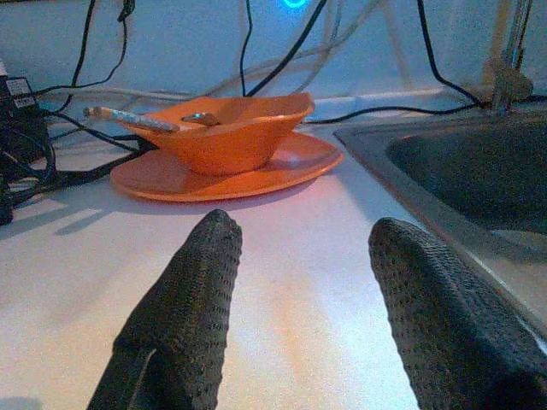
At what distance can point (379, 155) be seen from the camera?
0.381 m

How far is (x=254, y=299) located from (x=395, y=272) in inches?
4.29

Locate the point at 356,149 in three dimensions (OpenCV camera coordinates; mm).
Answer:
(93, -66, 398)

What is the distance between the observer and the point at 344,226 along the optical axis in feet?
0.791

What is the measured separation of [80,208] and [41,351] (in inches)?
7.12

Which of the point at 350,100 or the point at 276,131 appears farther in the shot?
the point at 350,100

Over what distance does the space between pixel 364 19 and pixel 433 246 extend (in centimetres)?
51.9

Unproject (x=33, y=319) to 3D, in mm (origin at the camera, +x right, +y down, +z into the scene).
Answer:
(-130, 60, 184)

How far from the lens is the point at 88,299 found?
7.65 inches

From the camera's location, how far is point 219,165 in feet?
1.095

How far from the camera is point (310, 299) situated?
0.576 feet

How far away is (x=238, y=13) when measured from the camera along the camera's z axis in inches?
18.85

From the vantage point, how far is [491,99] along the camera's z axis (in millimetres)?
536

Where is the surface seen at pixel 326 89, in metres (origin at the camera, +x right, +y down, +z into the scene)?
(0.078, -0.185, 0.537)

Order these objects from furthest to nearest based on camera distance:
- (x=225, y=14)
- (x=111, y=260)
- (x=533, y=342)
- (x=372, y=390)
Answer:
1. (x=225, y=14)
2. (x=111, y=260)
3. (x=372, y=390)
4. (x=533, y=342)

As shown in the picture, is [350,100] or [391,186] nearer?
[391,186]

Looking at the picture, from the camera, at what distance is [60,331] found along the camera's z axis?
17.3 cm

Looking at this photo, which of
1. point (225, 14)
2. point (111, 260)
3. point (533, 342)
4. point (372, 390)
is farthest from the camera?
point (225, 14)

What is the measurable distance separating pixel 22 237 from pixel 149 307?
0.909ft

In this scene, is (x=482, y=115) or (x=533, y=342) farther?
(x=482, y=115)

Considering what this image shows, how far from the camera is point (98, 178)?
1.265 ft

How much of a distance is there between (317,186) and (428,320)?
248 millimetres

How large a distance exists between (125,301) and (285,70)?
1.416 ft
